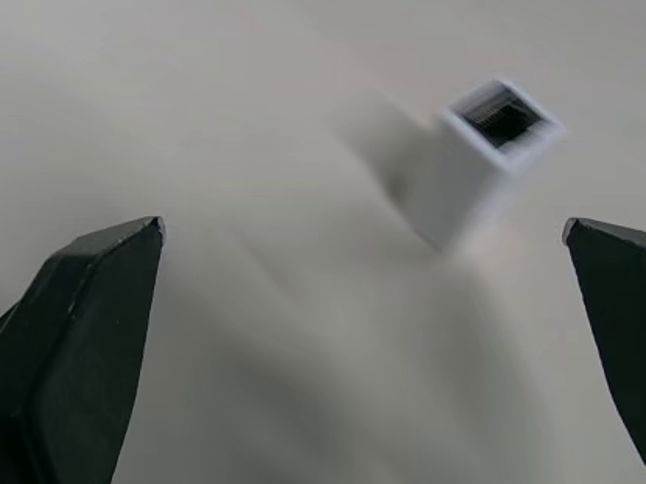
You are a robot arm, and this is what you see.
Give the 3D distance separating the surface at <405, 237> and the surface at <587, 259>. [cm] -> 5.5 centimeters
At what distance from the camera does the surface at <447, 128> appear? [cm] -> 12.7 centimeters
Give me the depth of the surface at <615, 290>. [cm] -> 8.9 centimeters
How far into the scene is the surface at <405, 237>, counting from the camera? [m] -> 0.148 meters
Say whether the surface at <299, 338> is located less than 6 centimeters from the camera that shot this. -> no
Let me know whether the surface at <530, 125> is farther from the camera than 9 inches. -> no
